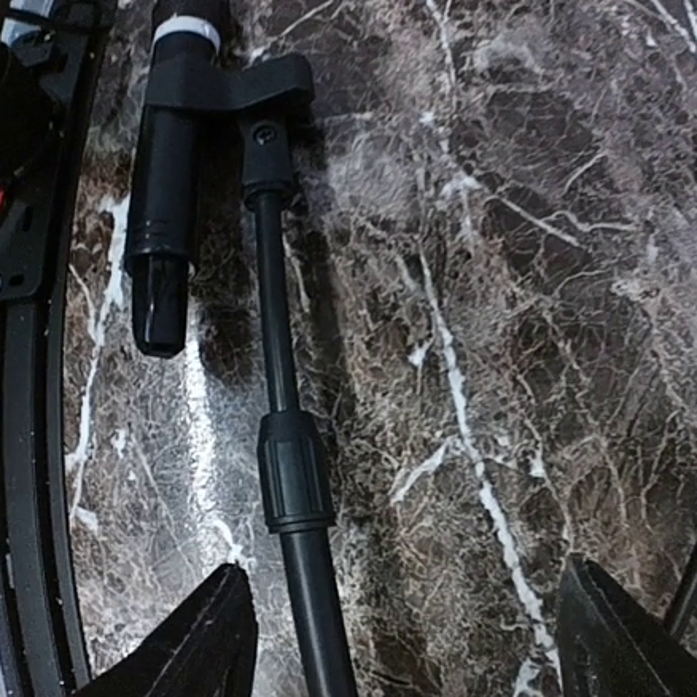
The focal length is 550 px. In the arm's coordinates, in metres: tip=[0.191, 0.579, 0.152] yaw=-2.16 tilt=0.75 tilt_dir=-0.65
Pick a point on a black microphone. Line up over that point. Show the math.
Black microphone: pixel (191, 16)
Going straight down, the gripper lands at: (394, 531)
Offset right in the picture ≈ -0.105 m
Offset up in the picture ≈ 0.240 m
Picture right, in the arm's axes = (cos(yaw), sin(yaw)) = (cos(-2.16), sin(-2.16)) = (-0.556, -0.831)
Picture up, in the arm's axes = (-sin(yaw), cos(yaw)) = (0.831, -0.556)
Move = offset right · picture right + offset up · picture up = -0.105 · (-0.556, -0.831) + 0.240 · (0.831, -0.556) = (0.258, -0.046) m
New position = tip + move = (0.191, 0.579) + (0.258, -0.046) = (0.449, 0.533) m
Length of the move = √(0.258² + (-0.046)²) = 0.262 m
Lined up before moving (within 0.02 m)? 0.262 ≥ 0.02, so no
